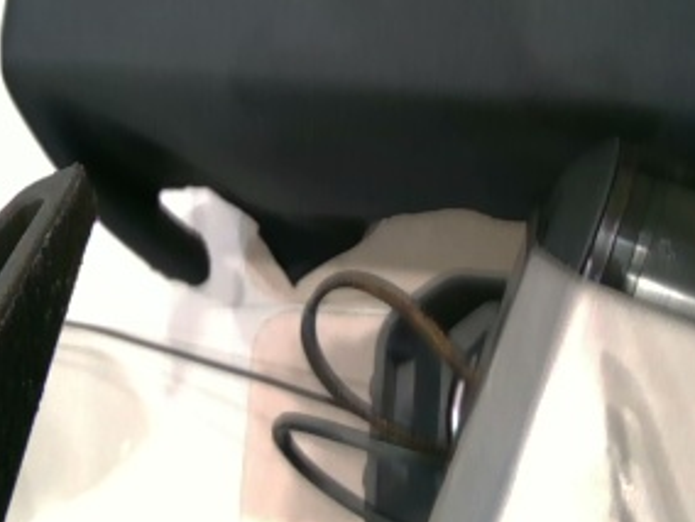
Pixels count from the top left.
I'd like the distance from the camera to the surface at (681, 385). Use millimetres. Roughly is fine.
The camera is 206 mm from the surface at (681, 385).
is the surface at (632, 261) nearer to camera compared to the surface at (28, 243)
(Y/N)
N
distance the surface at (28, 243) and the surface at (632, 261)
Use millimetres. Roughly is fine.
It's about 157 mm.
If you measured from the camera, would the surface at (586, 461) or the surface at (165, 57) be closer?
Looks like the surface at (586, 461).
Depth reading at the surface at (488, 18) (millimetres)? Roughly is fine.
335 mm from the camera.
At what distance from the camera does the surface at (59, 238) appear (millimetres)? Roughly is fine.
That's 109 mm.
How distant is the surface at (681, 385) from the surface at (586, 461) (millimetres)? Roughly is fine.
Somewhere around 32 mm.
